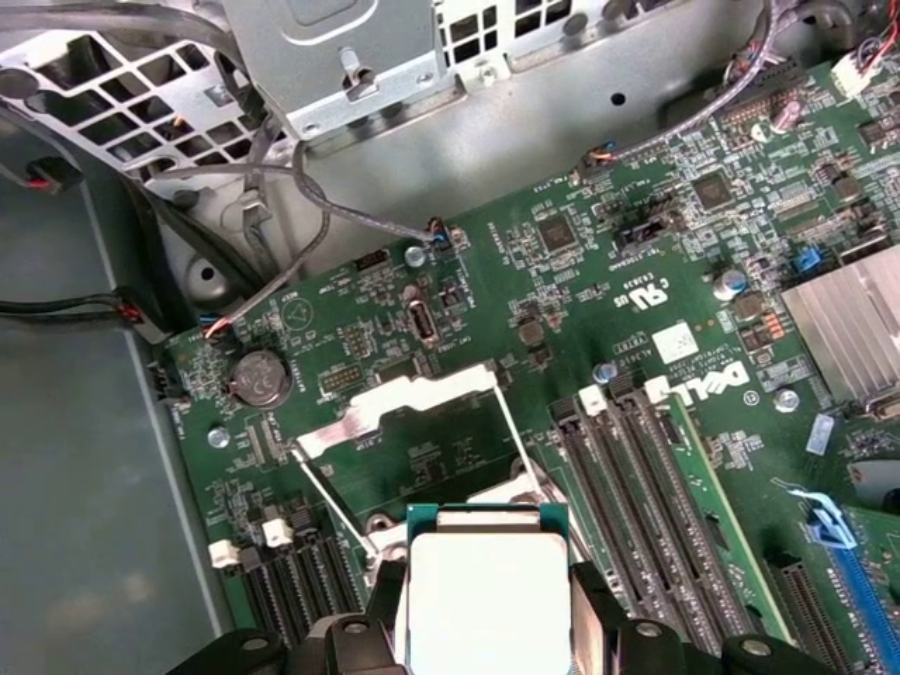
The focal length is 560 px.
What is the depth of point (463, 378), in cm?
20.2
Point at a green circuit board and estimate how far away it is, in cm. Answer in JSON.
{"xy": [539, 288], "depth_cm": 20.5}
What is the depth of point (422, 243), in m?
0.211
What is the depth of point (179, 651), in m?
0.173
